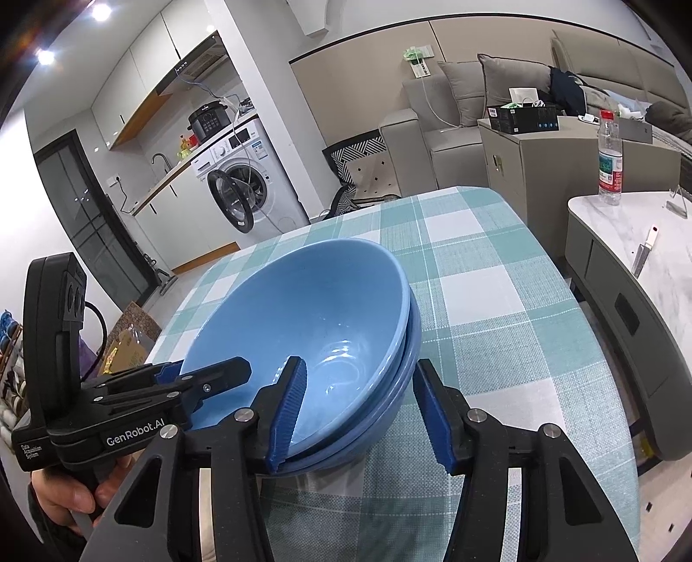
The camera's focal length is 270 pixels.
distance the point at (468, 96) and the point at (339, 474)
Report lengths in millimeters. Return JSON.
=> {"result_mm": 1736}
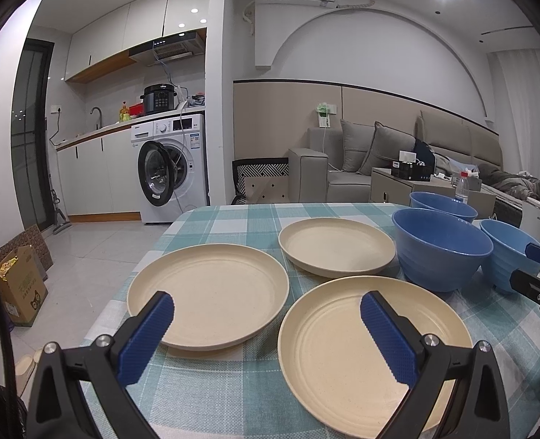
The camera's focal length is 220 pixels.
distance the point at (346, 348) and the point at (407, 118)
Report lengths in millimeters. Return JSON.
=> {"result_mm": 2512}
